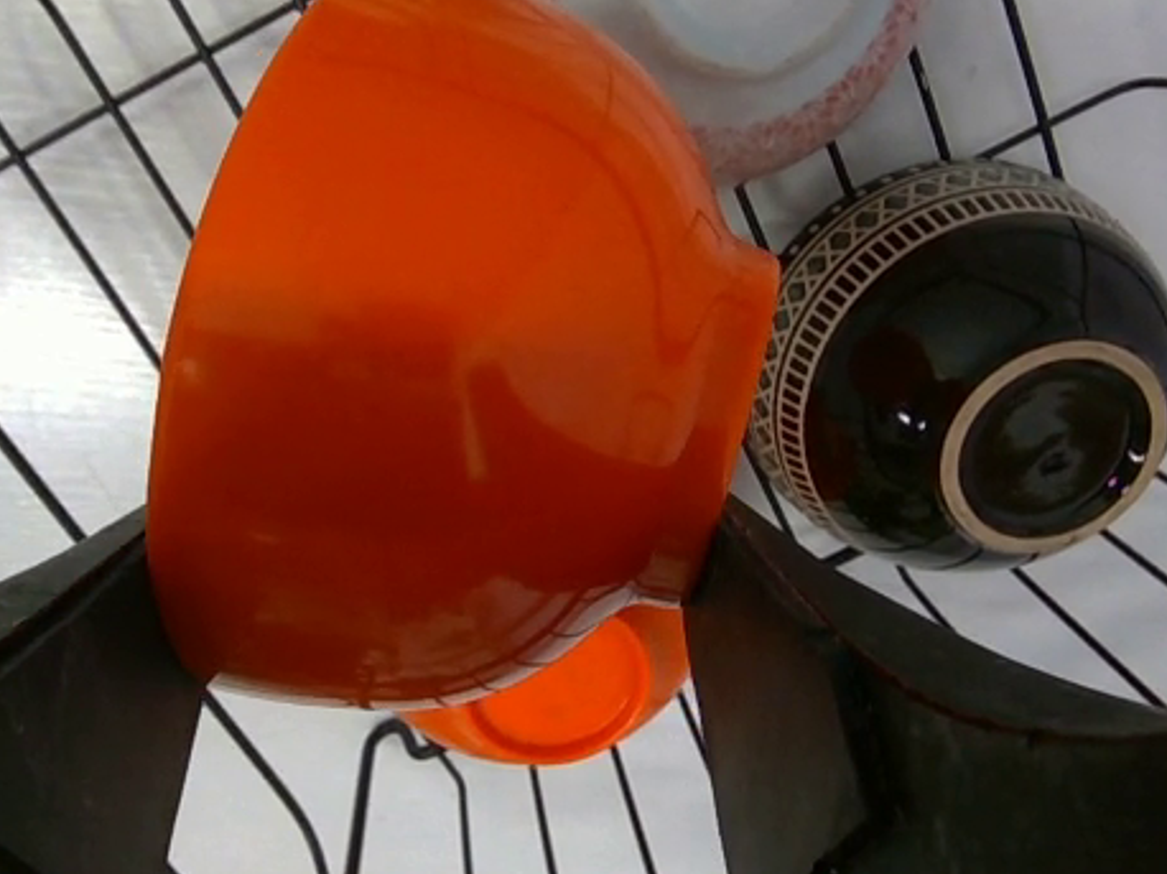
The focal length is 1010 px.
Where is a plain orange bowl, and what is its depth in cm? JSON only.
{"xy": [475, 312], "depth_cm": 10.4}
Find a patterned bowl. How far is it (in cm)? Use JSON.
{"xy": [972, 375], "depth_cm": 22.4}
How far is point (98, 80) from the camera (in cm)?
26.0
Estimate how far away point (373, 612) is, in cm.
11.2
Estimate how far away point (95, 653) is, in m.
0.104
